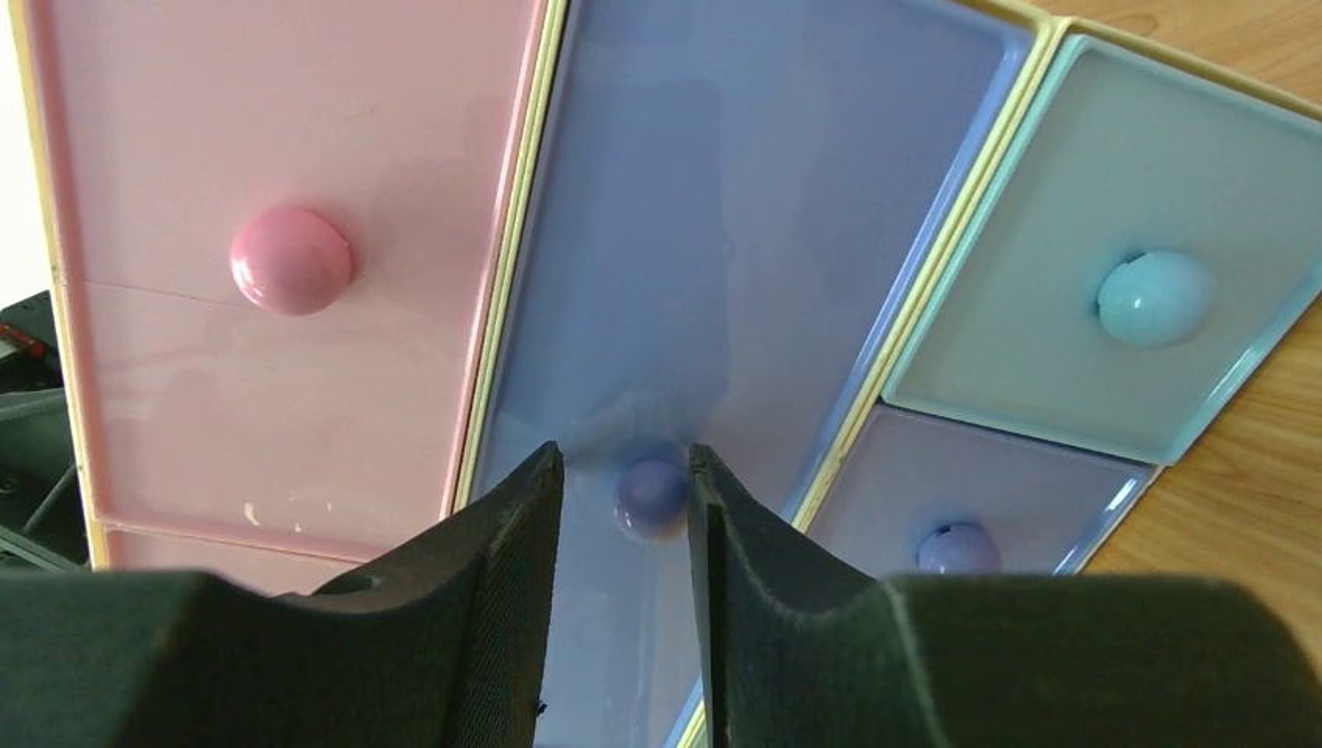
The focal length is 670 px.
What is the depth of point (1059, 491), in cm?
16.1
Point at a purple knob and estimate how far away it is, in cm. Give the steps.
Position in the image: (956, 552)
Edge pixels: (919, 548), (996, 548)
Size in the image = 996 - 919 = 77 px
Real size ≈ 1.8 cm
Depth = focal length × real size / size in the image = 670 × 1.8 / 77 = 15.7 cm
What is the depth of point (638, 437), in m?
0.15
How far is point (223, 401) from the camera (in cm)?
13.9
